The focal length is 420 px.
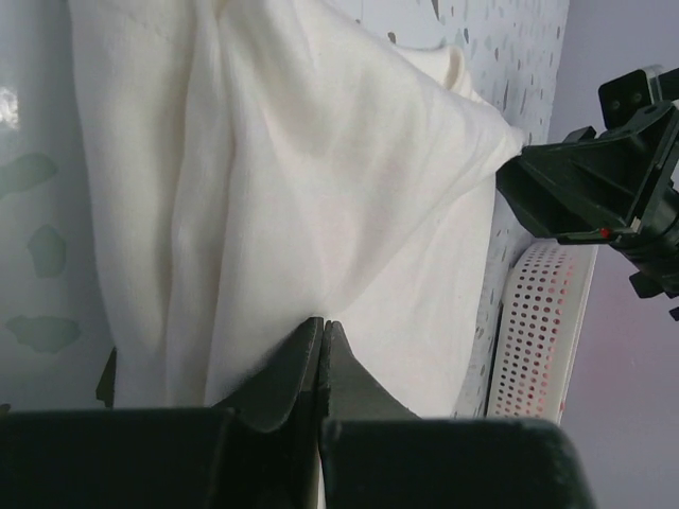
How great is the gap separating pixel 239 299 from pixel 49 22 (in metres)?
0.068

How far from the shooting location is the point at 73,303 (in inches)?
3.72

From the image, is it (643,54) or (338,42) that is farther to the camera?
(643,54)

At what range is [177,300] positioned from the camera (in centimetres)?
9.9

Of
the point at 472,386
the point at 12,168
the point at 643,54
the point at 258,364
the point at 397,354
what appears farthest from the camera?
the point at 643,54

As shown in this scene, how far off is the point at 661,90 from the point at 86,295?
409mm

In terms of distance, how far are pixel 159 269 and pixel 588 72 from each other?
0.670 meters

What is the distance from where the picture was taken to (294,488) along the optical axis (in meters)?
0.064

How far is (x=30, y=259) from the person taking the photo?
3.37 inches

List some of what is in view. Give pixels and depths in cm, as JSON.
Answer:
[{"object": "cream cloth", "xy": [319, 171], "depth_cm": 13.3}]

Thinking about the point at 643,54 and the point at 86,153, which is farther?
the point at 643,54

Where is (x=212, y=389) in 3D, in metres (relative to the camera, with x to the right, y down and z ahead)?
(-0.033, 0.033, 0.102)

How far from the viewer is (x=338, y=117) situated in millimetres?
125

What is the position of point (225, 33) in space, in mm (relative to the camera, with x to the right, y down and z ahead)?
(-27, -50, 92)

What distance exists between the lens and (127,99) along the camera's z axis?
3.34 inches

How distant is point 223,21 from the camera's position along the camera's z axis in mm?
91

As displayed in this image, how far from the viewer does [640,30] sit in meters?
0.537

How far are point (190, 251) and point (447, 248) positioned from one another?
0.193m
